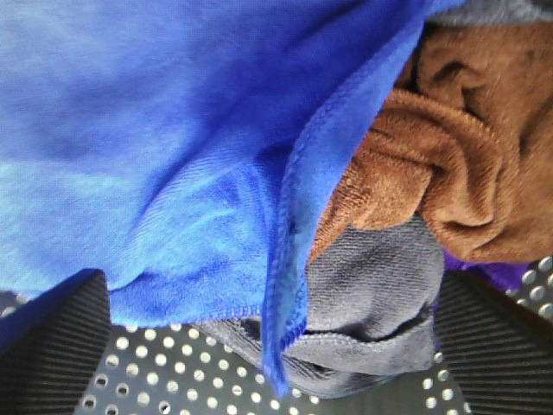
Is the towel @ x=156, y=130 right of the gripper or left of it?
left

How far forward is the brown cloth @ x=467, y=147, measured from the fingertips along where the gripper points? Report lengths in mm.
65

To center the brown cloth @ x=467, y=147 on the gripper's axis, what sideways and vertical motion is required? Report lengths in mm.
78 to the right, 27 up

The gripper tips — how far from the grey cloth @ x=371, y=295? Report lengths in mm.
84

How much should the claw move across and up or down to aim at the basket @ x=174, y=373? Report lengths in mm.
49 to the left, 90 down

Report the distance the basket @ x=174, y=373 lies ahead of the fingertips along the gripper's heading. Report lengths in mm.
67

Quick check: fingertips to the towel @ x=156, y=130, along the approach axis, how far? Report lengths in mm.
54

